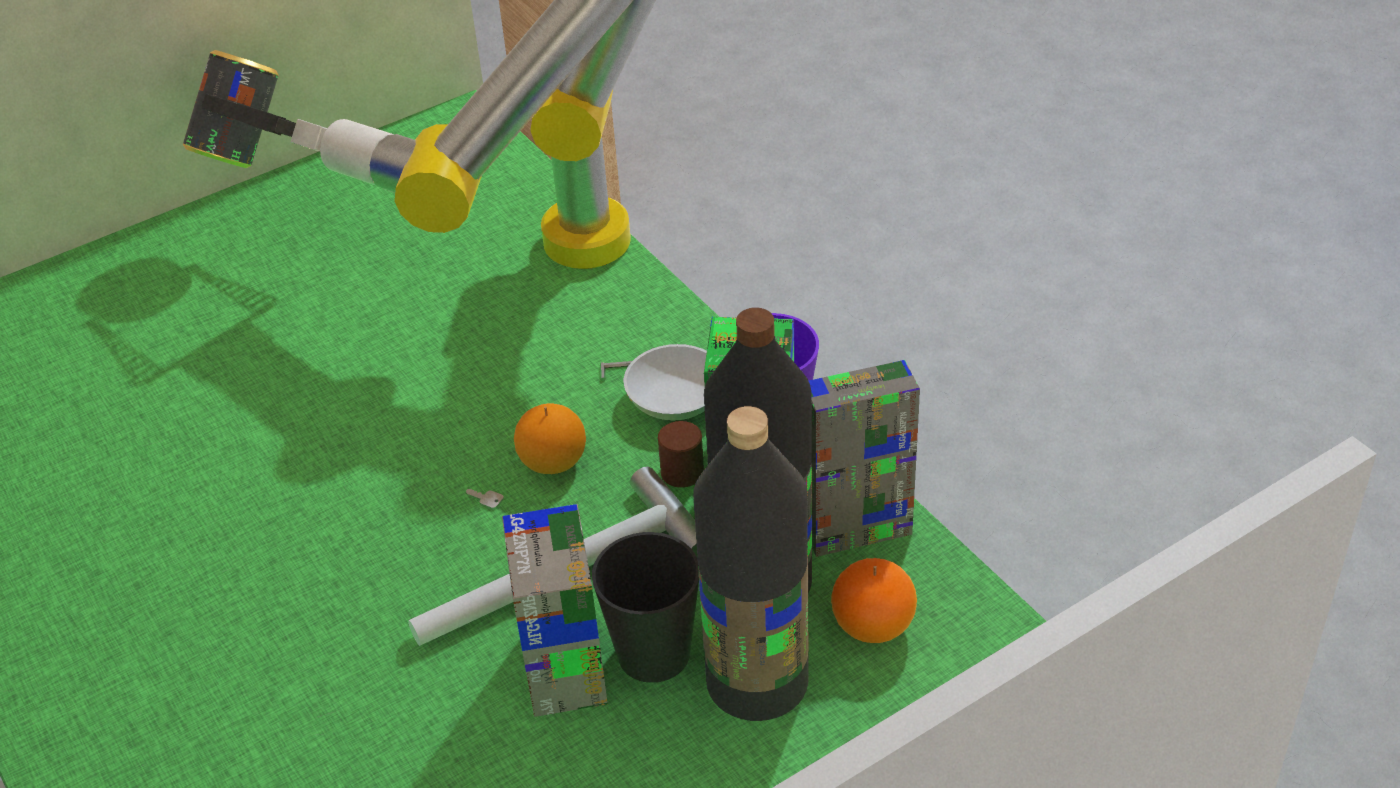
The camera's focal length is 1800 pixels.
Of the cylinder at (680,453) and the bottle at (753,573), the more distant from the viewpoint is the cylinder.
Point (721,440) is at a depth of 1.46 metres.
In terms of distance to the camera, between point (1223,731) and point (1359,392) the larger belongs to point (1359,392).
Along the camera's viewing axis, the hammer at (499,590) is 1.60 metres out.
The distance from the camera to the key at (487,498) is 1.71 metres.
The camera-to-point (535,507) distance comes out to 1.71 metres.
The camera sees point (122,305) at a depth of 1.95 metres.
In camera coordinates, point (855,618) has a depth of 1.53 metres.
